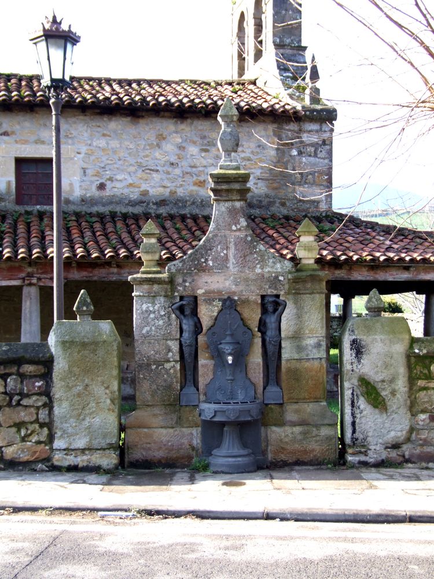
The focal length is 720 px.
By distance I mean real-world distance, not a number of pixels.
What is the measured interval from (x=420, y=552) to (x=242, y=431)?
268 centimetres

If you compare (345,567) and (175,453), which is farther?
(175,453)

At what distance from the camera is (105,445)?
23.0 ft

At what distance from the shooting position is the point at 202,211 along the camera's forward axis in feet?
53.9

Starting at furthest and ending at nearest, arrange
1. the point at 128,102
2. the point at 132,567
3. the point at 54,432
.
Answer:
the point at 128,102, the point at 54,432, the point at 132,567

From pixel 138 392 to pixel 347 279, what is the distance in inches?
325

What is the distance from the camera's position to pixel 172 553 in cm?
484

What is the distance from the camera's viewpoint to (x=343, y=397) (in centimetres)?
726

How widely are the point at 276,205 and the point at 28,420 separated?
10.8m

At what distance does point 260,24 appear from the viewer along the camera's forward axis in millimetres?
20062

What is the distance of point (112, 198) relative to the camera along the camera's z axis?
16203 millimetres

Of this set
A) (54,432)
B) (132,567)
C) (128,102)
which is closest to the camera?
(132,567)

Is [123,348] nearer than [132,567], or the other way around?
[132,567]

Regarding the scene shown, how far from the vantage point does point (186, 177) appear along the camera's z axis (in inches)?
651

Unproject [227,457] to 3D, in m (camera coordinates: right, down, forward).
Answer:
(0.10, 1.64, 7.07)

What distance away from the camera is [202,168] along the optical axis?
16.6m

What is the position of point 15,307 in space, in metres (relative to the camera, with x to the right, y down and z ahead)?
(-4.54, 0.40, 16.28)

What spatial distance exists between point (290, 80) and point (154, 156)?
387 cm

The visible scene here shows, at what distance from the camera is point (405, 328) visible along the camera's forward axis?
7.24 meters

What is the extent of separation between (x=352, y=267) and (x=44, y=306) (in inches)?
271

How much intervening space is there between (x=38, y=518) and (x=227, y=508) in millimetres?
1487

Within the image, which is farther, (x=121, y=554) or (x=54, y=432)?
(x=54, y=432)

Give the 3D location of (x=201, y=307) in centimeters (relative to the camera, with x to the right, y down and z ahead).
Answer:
(-16, 18, 733)
